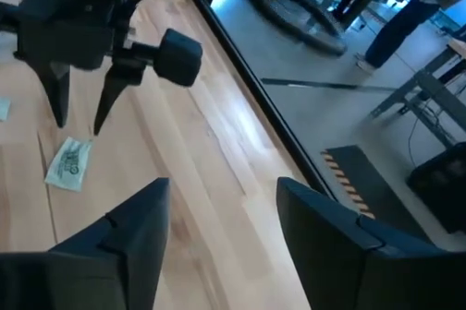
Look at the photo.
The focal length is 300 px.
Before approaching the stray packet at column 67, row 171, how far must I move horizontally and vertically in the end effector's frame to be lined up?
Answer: left by 149 millimeters, down by 80 millimeters
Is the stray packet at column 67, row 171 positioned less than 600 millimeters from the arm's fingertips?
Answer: yes
